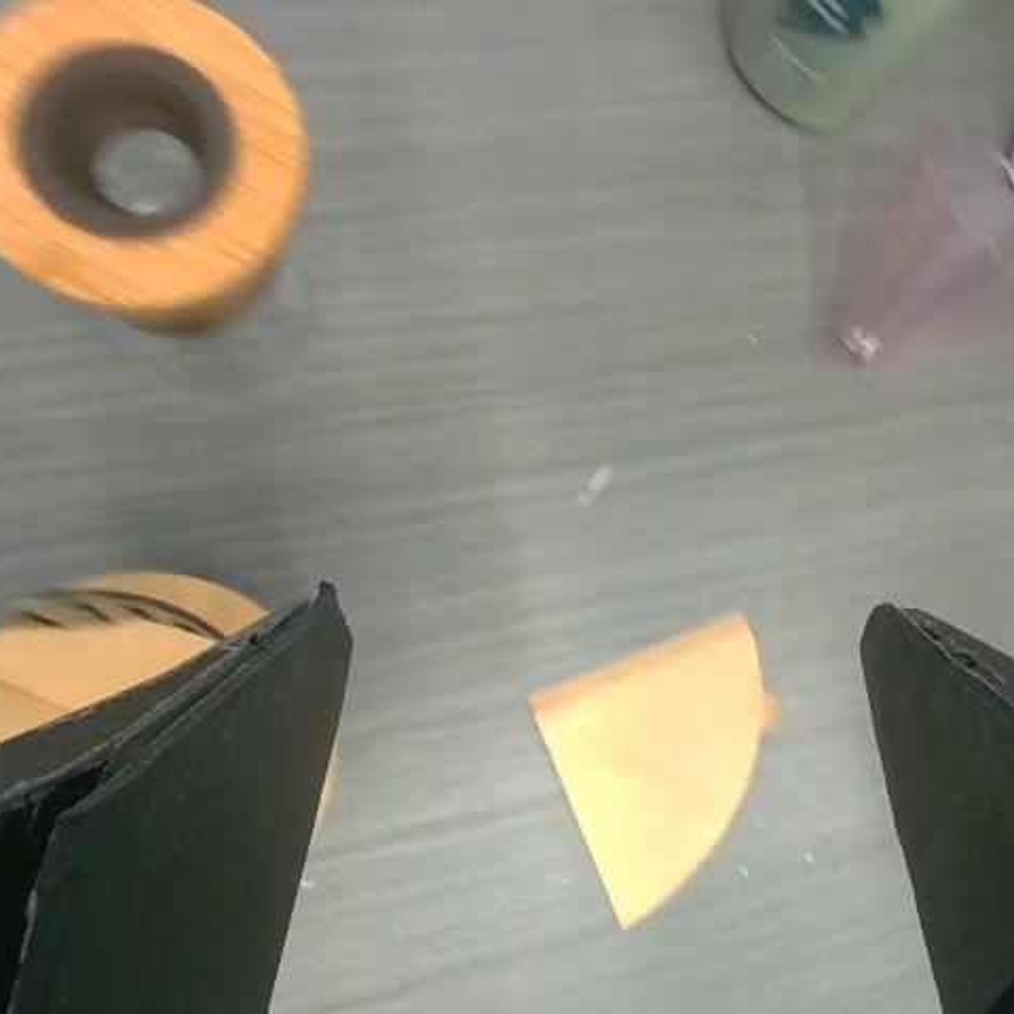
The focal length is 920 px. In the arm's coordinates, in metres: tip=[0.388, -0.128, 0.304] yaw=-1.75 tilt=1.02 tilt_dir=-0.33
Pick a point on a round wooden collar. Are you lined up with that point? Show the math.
Round wooden collar: at (79, 72)
Where the gripper would land, going straight down: (476, 630)
Gap right in the image ≈ -0.134 m
Gap up in the image ≈ 0.165 m
Image right, in the arm's axes = (cos(yaw), sin(yaw)) = (cos(-1.75), sin(-1.75)) = (-0.178, -0.984)
Image up, in the arm's axes = (-sin(yaw), cos(yaw)) = (0.984, -0.178)
Move = gap right × image right + gap up × image up = -0.134 × (-0.178, -0.984) + 0.165 × (0.984, -0.178) = (0.186, 0.102) m
New position = tip + move = (0.388, -0.128) + (0.186, 0.102) = (0.574, -0.026) m
Distance to move = √(0.186² + 0.102²) = 0.212 m
Lined up (within 0.02 m)? 0.212 ≥ 0.02, so no
